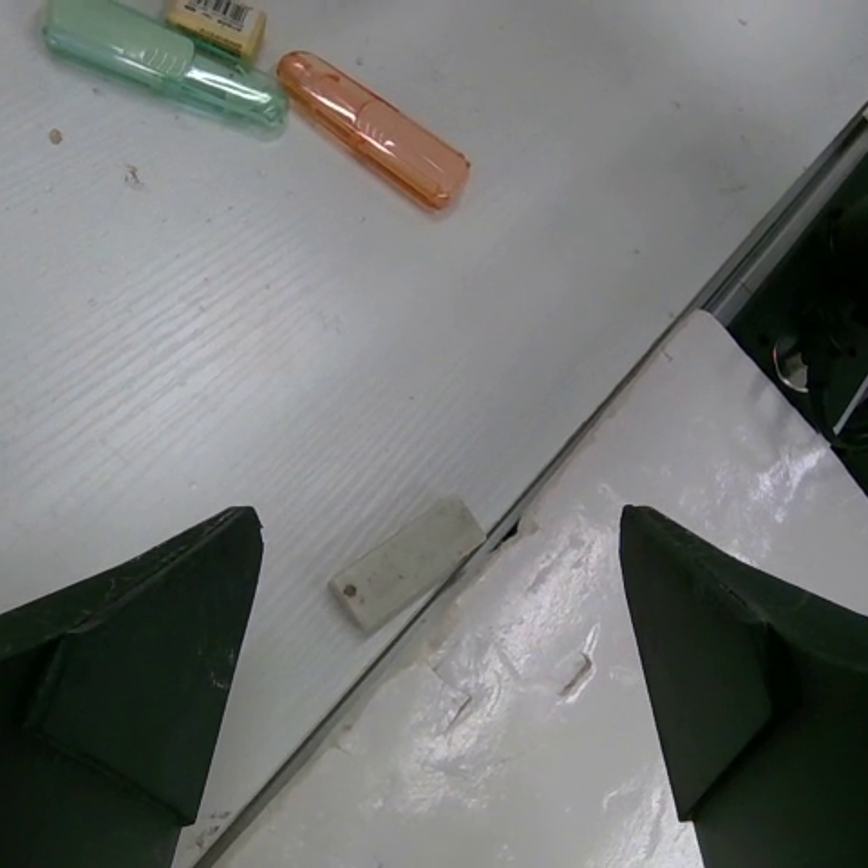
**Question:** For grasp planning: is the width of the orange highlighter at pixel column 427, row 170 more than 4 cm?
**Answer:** no

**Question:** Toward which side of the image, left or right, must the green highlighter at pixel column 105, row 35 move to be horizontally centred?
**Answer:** right

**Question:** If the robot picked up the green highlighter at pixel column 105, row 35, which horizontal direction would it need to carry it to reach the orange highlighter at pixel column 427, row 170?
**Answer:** right

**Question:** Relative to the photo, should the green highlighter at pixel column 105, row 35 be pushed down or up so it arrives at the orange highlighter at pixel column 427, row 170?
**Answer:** down

